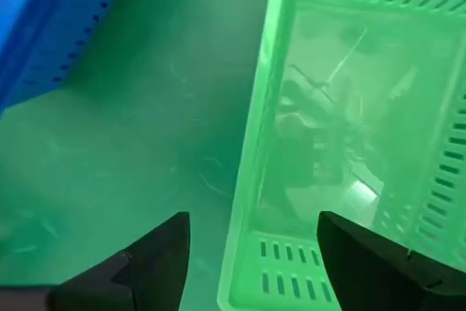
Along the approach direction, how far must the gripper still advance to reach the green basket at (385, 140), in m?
0.060 meters

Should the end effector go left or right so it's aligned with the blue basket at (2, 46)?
left

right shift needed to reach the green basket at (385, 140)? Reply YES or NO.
YES

